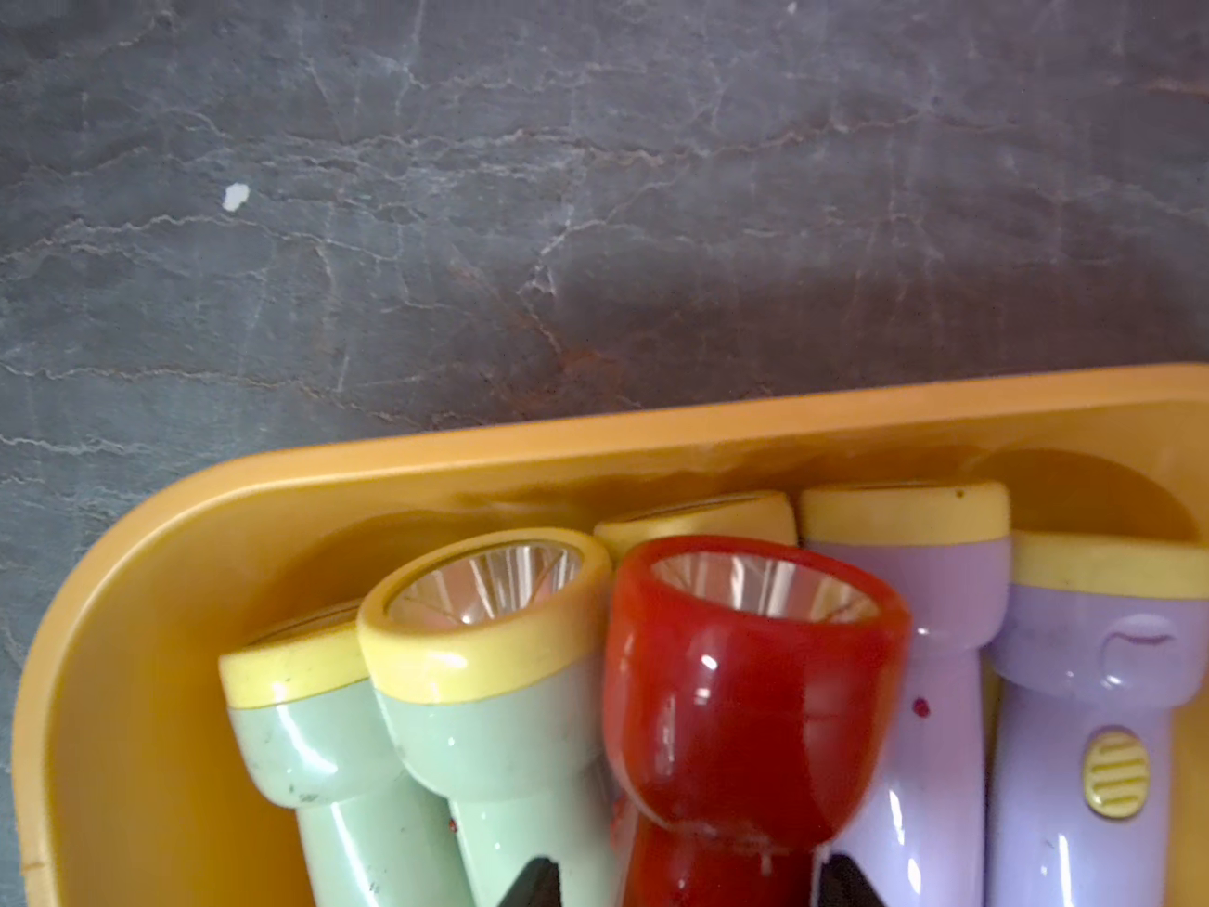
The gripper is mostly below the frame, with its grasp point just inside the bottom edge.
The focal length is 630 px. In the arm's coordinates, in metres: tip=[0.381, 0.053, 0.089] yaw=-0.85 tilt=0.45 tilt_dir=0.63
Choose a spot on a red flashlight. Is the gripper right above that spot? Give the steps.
Red flashlight: pixel (756, 647)
Where the gripper would land: (683, 902)
Offset right in the image ≈ 0.009 m
Offset up in the image ≈ 0.039 m
Image right, in the arm's axes = (cos(yaw), sin(yaw)) = (cos(-0.85), sin(-0.85)) = (0.660, -0.751)
Image up, in the arm's axes = (-sin(yaw), cos(yaw)) = (0.751, 0.660)
Move = offset right × image right + offset up × image up = 0.009 × (0.660, -0.751) + 0.039 × (0.751, 0.660) = (0.035, 0.019) m
Target = tip + move = (0.381, 0.053) + (0.035, 0.019) = (0.416, 0.072) m
Distance to move = √(0.035² + 0.019²) = 0.040 m
Lined up (within 0.02 m)? 0.040 ≥ 0.02, so no
